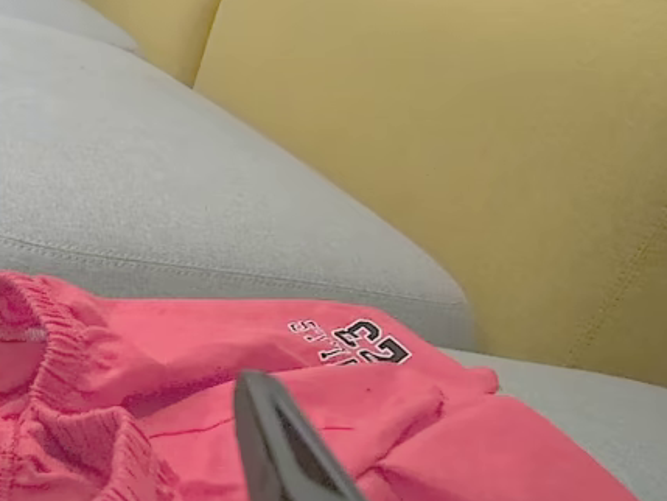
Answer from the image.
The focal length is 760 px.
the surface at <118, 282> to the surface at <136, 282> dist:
15mm
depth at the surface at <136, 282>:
588mm
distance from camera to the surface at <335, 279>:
717mm
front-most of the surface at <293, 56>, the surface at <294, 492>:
the surface at <294, 492>
